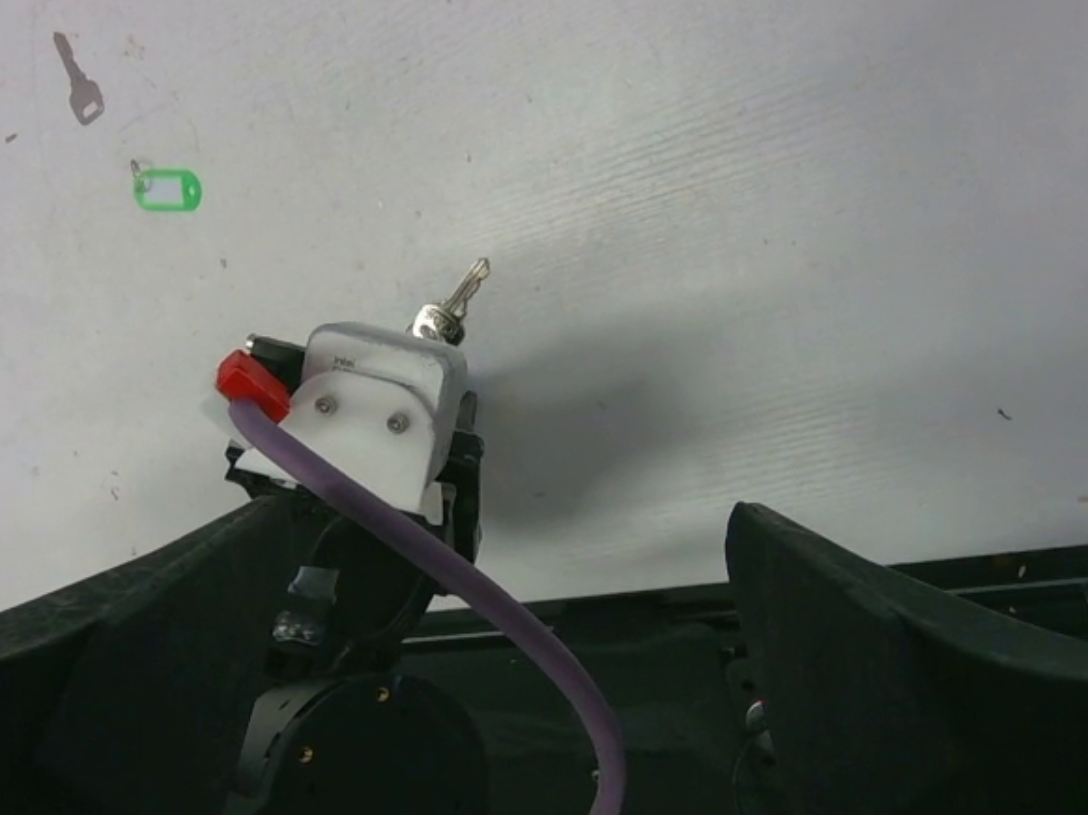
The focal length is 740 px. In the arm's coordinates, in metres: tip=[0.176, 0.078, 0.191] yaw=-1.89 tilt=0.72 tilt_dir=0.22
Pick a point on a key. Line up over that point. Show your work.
Key: pixel (86, 103)
Going straight down, the gripper lands at: (695, 353)
Offset right in the picture ≈ -0.364 m
Offset up in the picture ≈ 0.120 m
Picture right, in the arm's axes = (cos(yaw), sin(yaw)) = (cos(-1.89), sin(-1.89)) = (-0.314, -0.949)
Picture up, in the arm's axes = (-sin(yaw), cos(yaw)) = (0.949, -0.314)
Move = offset right × picture right + offset up × picture up = -0.364 × (-0.314, -0.949) + 0.120 × (0.949, -0.314) = (0.228, 0.308) m
Goal = tip + move = (0.176, 0.078) + (0.228, 0.308) = (0.404, 0.386) m
Length of the move = √(0.228² + 0.308²) = 0.383 m
Lined up before the move (within 0.02 m)? 0.383 ≥ 0.02, so no
